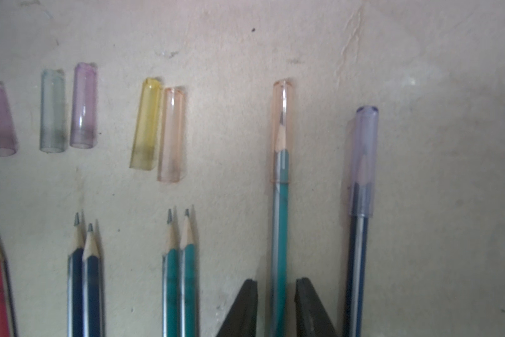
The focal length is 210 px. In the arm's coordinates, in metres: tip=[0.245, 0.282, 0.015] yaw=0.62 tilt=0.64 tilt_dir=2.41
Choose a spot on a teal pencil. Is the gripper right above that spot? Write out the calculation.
Teal pencil: at (279, 233)
Going straight down, the gripper lands at: (278, 293)
Gap right in the image ≈ 0.001 m
Gap up in the image ≈ 0.025 m
Image right, in the arm's axes = (cos(yaw), sin(yaw)) = (cos(0.62), sin(0.62)) = (0.814, 0.581)
Image up, in the arm's axes = (-sin(yaw), cos(yaw)) = (-0.581, 0.814)
Move = gap right * image right + gap up * image up = 0.001 * (0.814, 0.581) + 0.025 * (-0.581, 0.814) = (-0.014, 0.021) m
Goal = tip + move = (0.245, 0.282) + (-0.014, 0.021) = (0.231, 0.303) m
Distance to move = sqrt((-0.014)^2 + 0.021^2) = 0.025 m
Lined up (within 0.02 m)? 0.025 >= 0.02, so no
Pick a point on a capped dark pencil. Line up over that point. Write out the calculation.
Capped dark pencil: at (356, 265)
Going straight down, the gripper lands at: (278, 293)
Gap right in the image ≈ 0.036 m
Gap up in the image ≈ 0.012 m
Image right, in the arm's axes = (cos(yaw), sin(yaw)) = (cos(0.62), sin(0.62)) = (0.814, 0.581)
Image up, in the arm's axes = (-sin(yaw), cos(yaw)) = (-0.581, 0.814)
Move = gap right * image right + gap up * image up = 0.036 * (0.814, 0.581) + 0.012 * (-0.581, 0.814) = (0.022, 0.031) m
Goal = tip + move = (0.245, 0.282) + (0.022, 0.031) = (0.267, 0.313) m
Distance to move = sqrt(0.022^2 + 0.031^2) = 0.038 m
Lined up before moving (within 0.02 m)? 0.038 >= 0.02, so no
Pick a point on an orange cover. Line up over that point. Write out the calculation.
Orange cover: at (282, 129)
Going straight down, the gripper lands at: (278, 293)
Gap right in the image ≈ 0.002 m
Gap up in the image ≈ 0.075 m
Image right, in the arm's axes = (cos(yaw), sin(yaw)) = (cos(0.62), sin(0.62)) = (0.814, 0.581)
Image up, in the arm's axes = (-sin(yaw), cos(yaw)) = (-0.581, 0.814)
Move = gap right * image right + gap up * image up = 0.002 * (0.814, 0.581) + 0.075 * (-0.581, 0.814) = (-0.042, 0.062) m
Goal = tip + move = (0.245, 0.282) + (-0.042, 0.062) = (0.203, 0.344) m
Distance to move = sqrt((-0.042)^2 + 0.062^2) = 0.075 m
Lined up before moving (within 0.02 m)? 0.075 >= 0.02, so no
